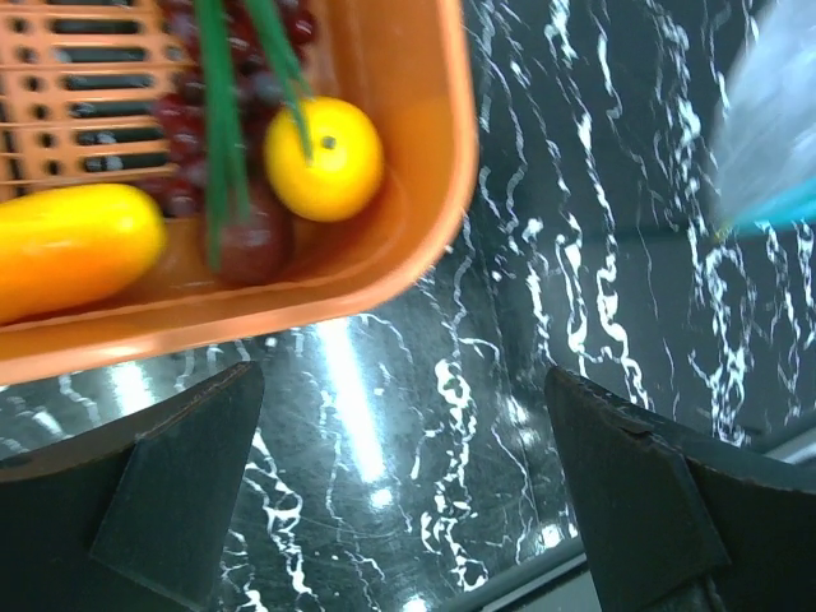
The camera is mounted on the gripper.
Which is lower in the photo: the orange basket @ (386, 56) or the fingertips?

The fingertips.

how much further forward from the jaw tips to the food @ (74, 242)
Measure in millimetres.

102 millimetres.

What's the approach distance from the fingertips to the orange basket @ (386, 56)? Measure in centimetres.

19.6 centimetres.

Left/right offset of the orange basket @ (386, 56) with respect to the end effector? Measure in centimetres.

Left 1.2 centimetres.

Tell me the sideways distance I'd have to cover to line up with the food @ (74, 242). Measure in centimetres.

Left 16.7 centimetres.

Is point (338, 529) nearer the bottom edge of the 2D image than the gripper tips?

Yes.

